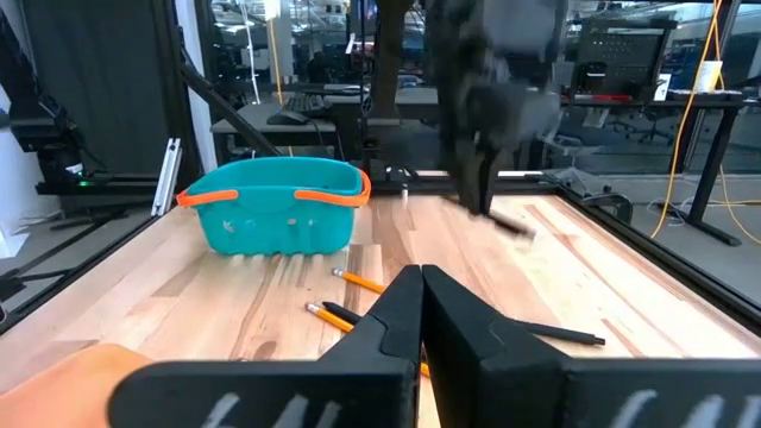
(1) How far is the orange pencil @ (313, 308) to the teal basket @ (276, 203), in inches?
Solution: The vector from the orange pencil @ (313, 308) to the teal basket @ (276, 203) has a length of 5.3 in.
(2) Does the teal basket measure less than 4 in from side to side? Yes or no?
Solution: No.
